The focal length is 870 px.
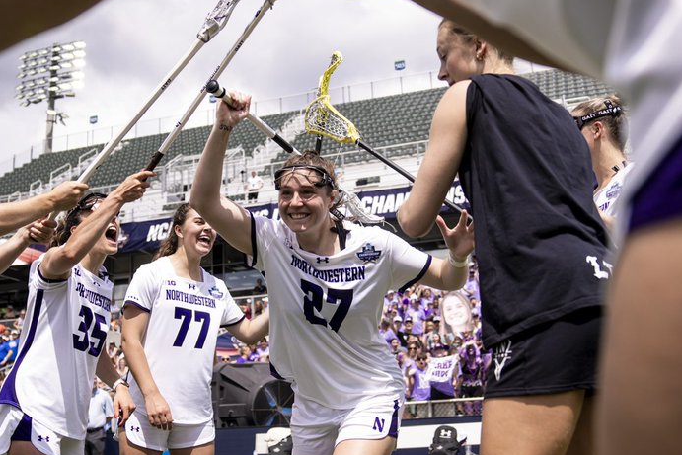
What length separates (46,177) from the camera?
138 ft

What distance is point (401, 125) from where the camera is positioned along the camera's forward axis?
35.4 meters

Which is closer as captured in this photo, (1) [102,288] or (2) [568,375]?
(2) [568,375]

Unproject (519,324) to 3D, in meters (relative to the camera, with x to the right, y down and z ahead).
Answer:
(0.57, 0.31, 2.76)

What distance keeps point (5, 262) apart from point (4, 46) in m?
3.84

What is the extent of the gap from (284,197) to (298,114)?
104 ft

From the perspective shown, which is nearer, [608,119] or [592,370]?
[592,370]

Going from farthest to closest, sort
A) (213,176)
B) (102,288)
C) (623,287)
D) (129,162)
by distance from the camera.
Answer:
1. (129,162)
2. (102,288)
3. (213,176)
4. (623,287)

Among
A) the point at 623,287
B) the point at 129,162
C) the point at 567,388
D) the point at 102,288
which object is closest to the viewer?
the point at 623,287

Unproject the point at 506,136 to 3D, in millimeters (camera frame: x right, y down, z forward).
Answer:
(552, -302, 2904)

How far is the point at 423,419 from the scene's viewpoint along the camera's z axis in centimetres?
1429

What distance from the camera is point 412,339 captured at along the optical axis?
65.5 feet

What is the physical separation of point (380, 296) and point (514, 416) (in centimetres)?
248

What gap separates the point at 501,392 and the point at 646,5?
6.97 ft

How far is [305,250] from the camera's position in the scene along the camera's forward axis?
5.14m

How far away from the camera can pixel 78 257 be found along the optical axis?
482 centimetres

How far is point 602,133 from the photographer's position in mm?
4966

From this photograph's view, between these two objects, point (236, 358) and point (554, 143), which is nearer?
point (554, 143)

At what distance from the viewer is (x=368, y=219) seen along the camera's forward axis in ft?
23.2

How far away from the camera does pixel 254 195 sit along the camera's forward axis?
28.4 meters

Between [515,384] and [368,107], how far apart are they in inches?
1471

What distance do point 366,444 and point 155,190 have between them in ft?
101

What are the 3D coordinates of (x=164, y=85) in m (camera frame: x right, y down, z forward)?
(-1.23, -0.99, 6.04)
